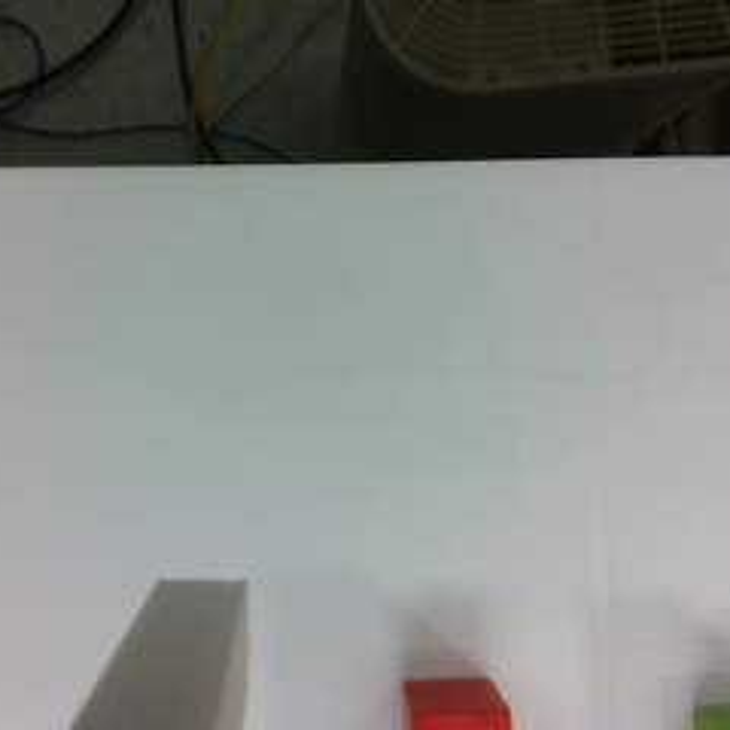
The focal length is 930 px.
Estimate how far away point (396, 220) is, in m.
0.292
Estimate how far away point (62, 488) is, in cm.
29.2
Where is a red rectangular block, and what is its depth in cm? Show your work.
Pixel: (457, 704)
Edges: (406, 704), (506, 704)
Apparent span = 506 - 406 = 100 px
Actual span ≈ 2.9 cm
Distance from the camera = focal length * actual span / apparent span = 930 * 2.9 / 100 = 27.0 cm
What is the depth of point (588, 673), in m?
0.293
